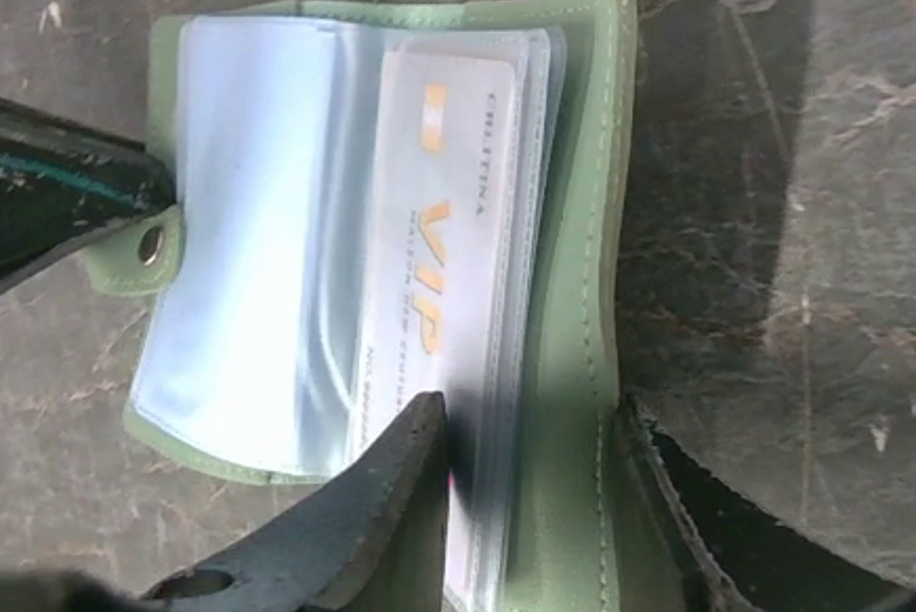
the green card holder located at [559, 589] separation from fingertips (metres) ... 0.03
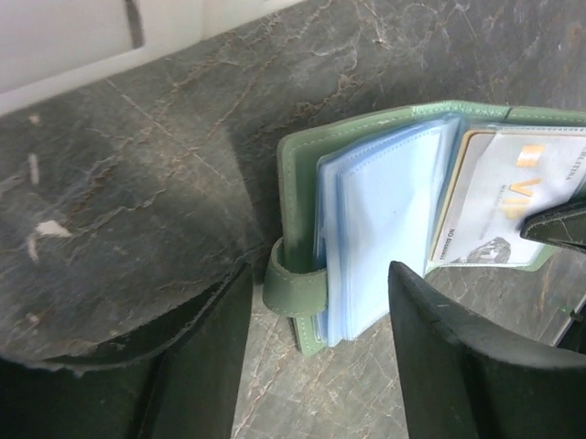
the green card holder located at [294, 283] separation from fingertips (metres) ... 0.01
